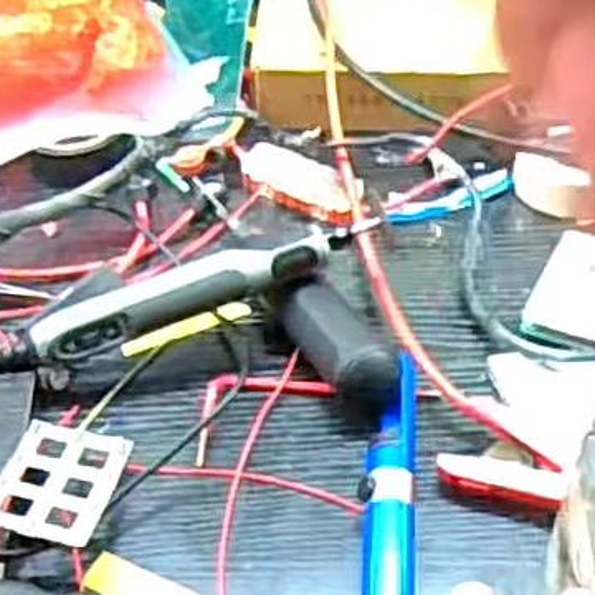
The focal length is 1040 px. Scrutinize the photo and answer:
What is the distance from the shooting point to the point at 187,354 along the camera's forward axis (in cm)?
50.1

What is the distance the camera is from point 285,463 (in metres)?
0.443

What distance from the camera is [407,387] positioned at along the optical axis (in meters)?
0.442

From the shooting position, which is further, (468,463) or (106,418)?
(106,418)

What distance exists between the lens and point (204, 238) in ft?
1.779

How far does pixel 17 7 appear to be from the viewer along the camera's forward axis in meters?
0.578

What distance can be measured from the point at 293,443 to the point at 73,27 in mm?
281

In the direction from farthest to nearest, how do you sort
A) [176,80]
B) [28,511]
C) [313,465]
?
1. [176,80]
2. [313,465]
3. [28,511]

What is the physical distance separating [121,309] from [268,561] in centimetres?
12.8

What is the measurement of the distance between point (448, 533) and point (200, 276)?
0.156 metres

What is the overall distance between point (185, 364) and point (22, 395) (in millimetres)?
79

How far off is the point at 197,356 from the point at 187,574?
127mm

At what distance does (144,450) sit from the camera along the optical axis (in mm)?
450

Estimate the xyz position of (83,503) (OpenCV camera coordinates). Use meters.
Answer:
(-0.085, 0.081, 0.408)

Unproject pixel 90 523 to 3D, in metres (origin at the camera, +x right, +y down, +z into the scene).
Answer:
(-0.081, 0.088, 0.402)

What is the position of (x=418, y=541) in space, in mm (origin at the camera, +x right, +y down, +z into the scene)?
(49, 99, 417)

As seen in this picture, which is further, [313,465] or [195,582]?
[313,465]

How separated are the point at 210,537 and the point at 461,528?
0.103 m

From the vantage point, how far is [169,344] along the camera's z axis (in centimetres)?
50.2

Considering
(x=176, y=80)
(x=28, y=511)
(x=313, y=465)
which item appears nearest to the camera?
(x=28, y=511)

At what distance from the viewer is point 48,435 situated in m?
0.437

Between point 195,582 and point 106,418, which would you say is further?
point 106,418

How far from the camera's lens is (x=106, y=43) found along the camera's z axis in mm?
573
